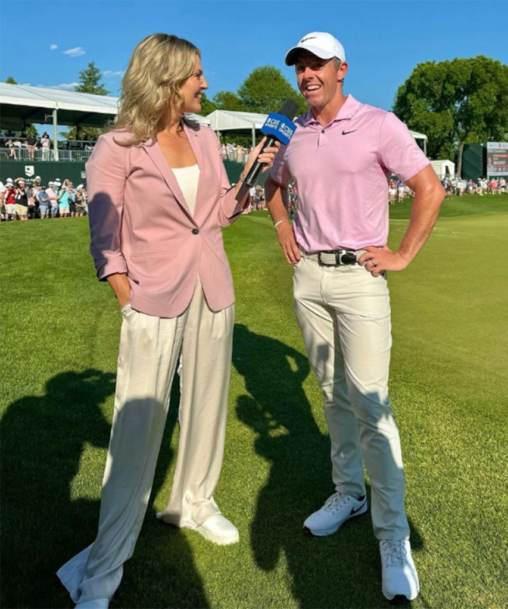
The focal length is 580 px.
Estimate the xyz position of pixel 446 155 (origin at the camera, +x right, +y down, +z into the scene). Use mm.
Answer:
(23551, -18245, 71125)

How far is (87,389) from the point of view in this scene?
5570mm

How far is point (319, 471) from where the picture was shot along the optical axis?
409 centimetres

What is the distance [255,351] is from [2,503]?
364cm

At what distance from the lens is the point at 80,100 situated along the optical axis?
34.8 meters

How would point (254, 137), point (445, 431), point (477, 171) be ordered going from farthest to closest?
point (477, 171) > point (254, 137) > point (445, 431)

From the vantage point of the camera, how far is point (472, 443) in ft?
14.6

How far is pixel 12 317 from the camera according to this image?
7.84 m

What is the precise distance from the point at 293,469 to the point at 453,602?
1.49 meters

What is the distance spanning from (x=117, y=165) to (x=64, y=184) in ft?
82.7

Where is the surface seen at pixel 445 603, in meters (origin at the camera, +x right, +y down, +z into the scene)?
(0.92, 1.44, 2.79)

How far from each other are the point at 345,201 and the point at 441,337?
4.62 metres

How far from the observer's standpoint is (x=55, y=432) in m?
4.58

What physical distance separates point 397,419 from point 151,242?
9.55 feet

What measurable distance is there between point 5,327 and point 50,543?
4833 mm

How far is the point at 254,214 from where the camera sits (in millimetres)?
29828

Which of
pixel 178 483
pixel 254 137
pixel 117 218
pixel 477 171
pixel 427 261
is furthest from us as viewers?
pixel 477 171

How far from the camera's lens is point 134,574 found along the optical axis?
3010 mm

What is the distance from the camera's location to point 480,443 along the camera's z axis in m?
4.44

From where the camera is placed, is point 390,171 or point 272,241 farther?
point 272,241

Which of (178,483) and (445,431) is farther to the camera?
(445,431)

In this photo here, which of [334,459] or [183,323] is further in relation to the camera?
[334,459]

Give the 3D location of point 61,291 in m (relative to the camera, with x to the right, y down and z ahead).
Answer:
(-3.09, -0.20, 9.33)
